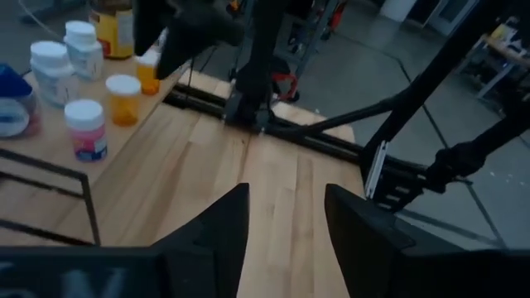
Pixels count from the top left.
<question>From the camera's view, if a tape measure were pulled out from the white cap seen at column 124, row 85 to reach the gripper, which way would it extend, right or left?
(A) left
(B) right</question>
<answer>B</answer>
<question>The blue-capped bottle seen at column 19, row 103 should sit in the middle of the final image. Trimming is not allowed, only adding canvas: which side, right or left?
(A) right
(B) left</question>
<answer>B</answer>
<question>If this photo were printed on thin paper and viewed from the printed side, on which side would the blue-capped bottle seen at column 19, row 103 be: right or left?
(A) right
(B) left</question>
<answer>B</answer>
